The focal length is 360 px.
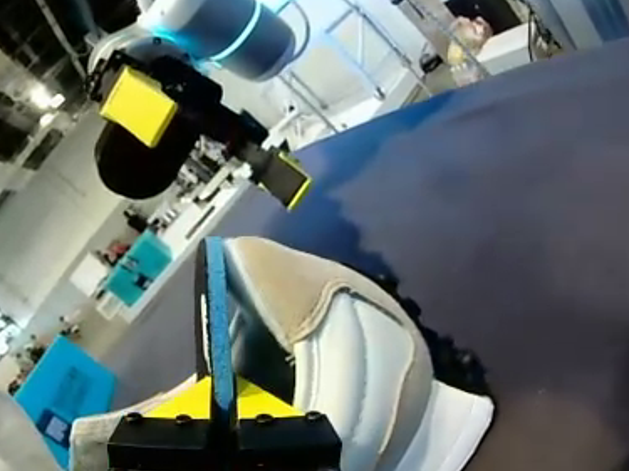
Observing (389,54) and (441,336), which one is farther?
(389,54)

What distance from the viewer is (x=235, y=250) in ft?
0.391

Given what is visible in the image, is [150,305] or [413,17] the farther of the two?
[413,17]

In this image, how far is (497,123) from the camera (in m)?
0.269

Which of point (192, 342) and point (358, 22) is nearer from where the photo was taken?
point (192, 342)

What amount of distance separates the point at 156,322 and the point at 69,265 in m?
6.766

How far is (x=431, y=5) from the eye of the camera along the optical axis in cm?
222.7

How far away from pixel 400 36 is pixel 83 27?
18.459ft

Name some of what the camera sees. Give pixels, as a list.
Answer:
- insole (215, 312)

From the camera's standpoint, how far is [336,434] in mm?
76

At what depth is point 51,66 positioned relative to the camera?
4921mm

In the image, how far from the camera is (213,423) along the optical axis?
81mm

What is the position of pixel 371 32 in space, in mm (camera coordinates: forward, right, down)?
(2894, 630, -1848)

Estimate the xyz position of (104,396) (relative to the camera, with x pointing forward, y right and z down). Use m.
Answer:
(0.476, -0.339, 0.277)

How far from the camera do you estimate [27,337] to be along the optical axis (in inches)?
210.51

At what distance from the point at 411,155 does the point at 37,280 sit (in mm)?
7733

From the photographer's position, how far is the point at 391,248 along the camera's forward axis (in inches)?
10.59

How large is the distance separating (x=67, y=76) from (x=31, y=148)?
5.572 ft
